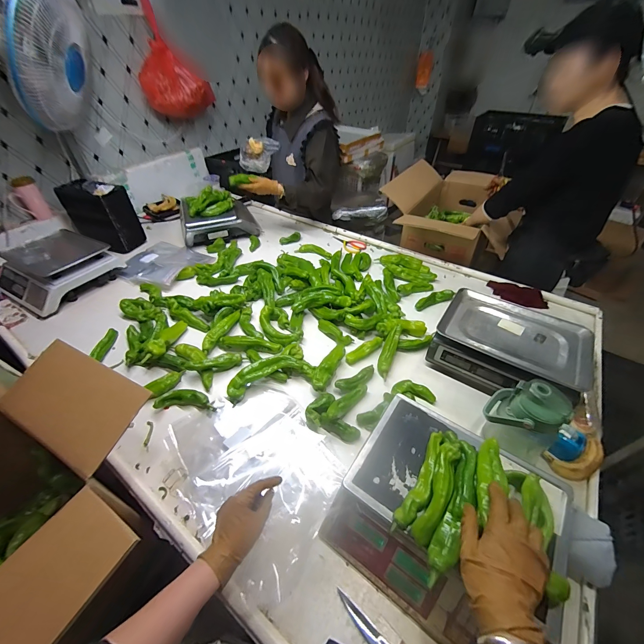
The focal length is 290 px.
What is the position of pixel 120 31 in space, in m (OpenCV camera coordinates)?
(-0.841, -1.211, 1.231)

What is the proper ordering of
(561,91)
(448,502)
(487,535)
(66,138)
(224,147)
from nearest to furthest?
(487,535) → (448,502) → (561,91) → (66,138) → (224,147)

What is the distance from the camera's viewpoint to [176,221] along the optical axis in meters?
1.506

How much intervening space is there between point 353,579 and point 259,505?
8.32 inches

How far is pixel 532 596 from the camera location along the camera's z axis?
31.7 cm

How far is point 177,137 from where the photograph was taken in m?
1.539

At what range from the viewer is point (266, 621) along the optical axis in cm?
45.6

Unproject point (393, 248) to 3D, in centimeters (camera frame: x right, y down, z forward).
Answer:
(30.8, -31.7, 126.5)

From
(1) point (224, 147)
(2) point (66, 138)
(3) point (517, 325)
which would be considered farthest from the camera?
(1) point (224, 147)

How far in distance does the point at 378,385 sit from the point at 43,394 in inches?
27.62

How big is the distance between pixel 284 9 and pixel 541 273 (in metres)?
2.022

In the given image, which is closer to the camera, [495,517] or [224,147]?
[495,517]

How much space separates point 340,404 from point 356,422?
59mm

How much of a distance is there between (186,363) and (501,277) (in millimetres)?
1096

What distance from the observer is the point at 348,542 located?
0.513m

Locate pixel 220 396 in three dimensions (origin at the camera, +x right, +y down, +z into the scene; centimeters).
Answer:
(-25.4, 18.7, 74.0)

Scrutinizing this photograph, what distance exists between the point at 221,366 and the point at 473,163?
245.8 cm

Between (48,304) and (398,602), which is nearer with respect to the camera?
(398,602)

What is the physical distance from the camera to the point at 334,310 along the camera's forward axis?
0.918 m

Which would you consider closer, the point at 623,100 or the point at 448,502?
the point at 448,502

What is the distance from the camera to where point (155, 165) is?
143.2 centimetres

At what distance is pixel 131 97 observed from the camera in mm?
1346

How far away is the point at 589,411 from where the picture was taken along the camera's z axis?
26.37 inches
